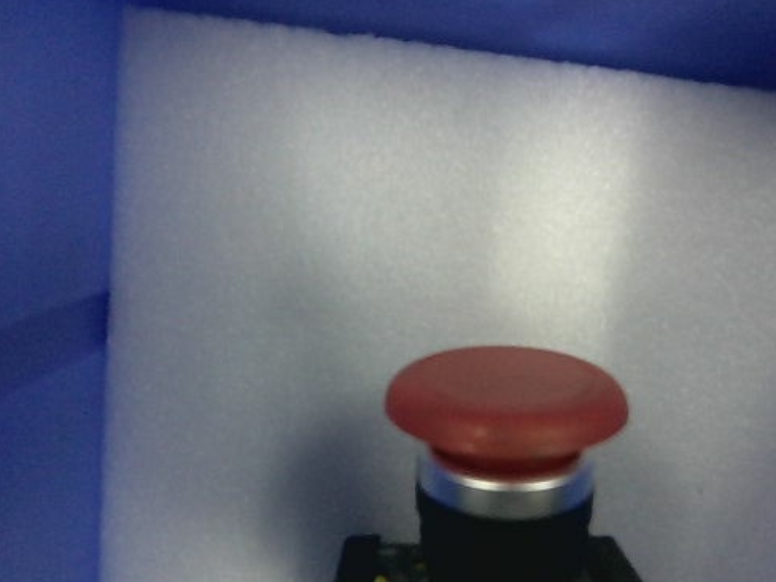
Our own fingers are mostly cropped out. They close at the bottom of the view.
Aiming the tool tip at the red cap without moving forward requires 0.000m right and 0.045m up.
